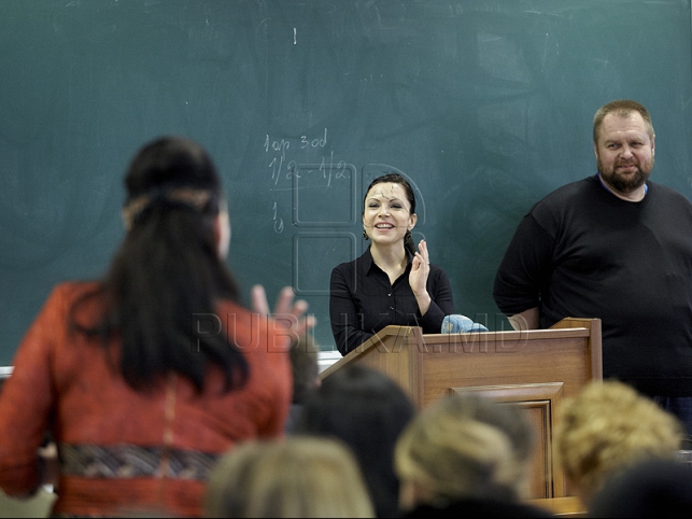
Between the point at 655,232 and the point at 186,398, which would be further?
the point at 655,232

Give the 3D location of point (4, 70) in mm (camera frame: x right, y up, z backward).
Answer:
(-1526, 845, -7769)

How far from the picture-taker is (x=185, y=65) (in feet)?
26.9

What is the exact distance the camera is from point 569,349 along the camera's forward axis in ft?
20.2

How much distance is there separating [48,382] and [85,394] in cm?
11

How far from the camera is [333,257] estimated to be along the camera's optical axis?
8.60 m

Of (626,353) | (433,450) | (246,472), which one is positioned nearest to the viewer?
(246,472)

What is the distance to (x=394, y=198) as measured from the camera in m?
7.83

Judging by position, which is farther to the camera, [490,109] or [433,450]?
[490,109]

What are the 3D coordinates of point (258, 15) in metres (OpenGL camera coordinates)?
(-0.42, 1.18, -8.37)

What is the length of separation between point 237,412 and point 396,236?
468 centimetres

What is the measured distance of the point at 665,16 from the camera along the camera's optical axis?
9.45m

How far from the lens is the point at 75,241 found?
7.97 m

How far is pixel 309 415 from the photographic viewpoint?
311cm

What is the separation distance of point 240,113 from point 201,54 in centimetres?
34

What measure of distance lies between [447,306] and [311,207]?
1077 millimetres

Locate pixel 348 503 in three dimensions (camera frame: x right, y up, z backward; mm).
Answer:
(3, -335, -2381)

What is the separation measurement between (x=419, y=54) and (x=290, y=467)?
6561 millimetres

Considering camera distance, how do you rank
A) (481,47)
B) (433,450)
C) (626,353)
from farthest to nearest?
(481,47) > (626,353) > (433,450)

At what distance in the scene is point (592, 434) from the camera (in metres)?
3.33

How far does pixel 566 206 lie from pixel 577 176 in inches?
49.3

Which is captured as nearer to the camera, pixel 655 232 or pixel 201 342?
pixel 201 342

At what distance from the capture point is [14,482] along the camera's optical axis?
10.7 ft
